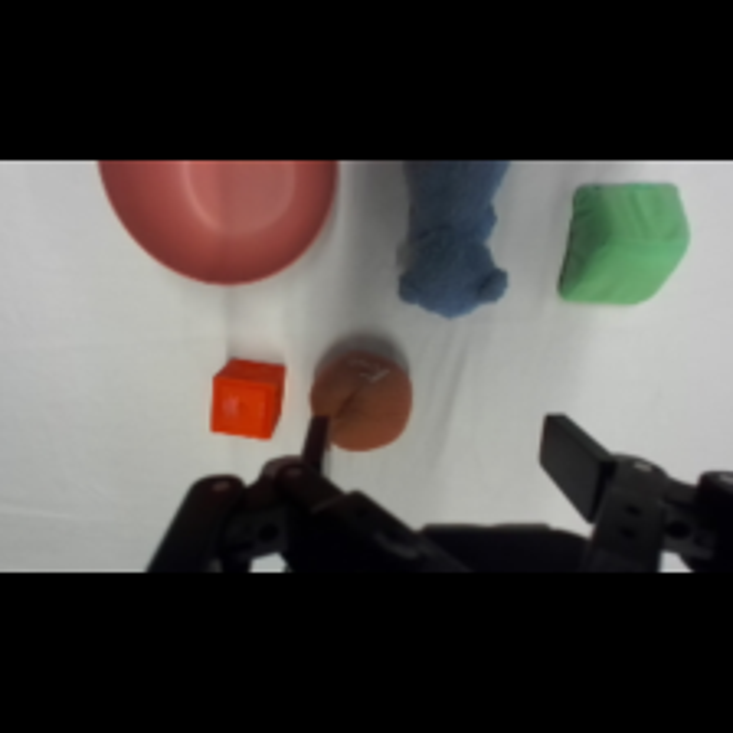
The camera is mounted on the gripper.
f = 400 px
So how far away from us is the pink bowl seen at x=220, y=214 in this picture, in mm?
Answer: Around 347mm.
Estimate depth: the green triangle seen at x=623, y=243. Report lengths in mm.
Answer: That's 302mm.
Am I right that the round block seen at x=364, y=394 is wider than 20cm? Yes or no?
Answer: no
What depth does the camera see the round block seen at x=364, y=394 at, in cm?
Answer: About 33.3cm.
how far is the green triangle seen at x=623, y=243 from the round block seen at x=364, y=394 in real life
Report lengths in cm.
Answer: I'd say 23.2cm.
